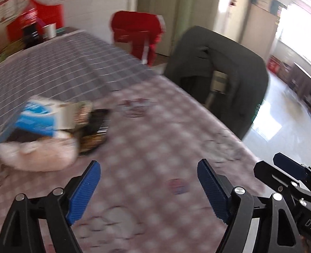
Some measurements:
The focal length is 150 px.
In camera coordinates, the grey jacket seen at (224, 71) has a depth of 58.5 centimetres.
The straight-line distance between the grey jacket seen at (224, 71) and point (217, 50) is 10.4 centimetres.
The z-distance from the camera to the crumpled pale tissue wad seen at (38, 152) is 13.8 centimetres.
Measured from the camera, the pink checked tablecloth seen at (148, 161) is 20.1 centimetres away.
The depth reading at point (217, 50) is 57.4 centimetres.
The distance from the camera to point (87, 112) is 23.5 centimetres.
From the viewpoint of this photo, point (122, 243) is 12.6 centimetres away.
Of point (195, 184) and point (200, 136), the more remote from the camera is point (200, 136).
